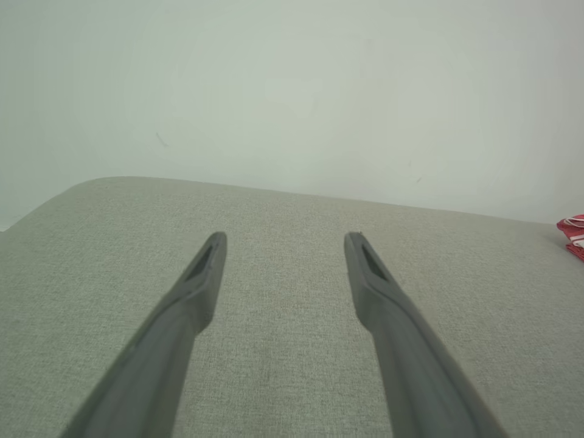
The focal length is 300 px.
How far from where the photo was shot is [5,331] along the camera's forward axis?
0.700 feet

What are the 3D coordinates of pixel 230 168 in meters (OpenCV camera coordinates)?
(-0.135, -0.110, 0.641)

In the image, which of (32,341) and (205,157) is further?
(205,157)

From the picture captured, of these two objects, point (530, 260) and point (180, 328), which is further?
point (530, 260)

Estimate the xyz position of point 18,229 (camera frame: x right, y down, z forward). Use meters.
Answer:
(-0.325, 0.013, 0.331)

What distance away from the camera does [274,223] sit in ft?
1.240

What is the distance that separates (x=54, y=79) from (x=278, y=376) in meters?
0.680

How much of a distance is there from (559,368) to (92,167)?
2.650 ft

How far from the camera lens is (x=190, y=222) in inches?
14.08

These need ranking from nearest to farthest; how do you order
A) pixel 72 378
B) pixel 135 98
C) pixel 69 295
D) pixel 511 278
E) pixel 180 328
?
pixel 180 328 → pixel 72 378 → pixel 69 295 → pixel 511 278 → pixel 135 98

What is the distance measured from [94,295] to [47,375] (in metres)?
0.071

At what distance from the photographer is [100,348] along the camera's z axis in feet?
0.697

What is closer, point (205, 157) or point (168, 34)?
point (168, 34)

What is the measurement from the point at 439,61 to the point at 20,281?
70.0cm

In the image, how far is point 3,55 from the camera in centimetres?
51.3

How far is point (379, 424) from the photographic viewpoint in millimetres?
200

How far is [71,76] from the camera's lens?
0.537 meters

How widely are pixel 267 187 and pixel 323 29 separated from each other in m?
0.326

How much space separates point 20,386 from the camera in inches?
7.23

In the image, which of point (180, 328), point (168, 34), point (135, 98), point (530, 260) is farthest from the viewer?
point (135, 98)

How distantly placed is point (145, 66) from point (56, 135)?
10.09 inches

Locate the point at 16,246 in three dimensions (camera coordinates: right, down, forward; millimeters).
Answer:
(-298, 30, 300)

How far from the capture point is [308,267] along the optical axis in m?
0.310
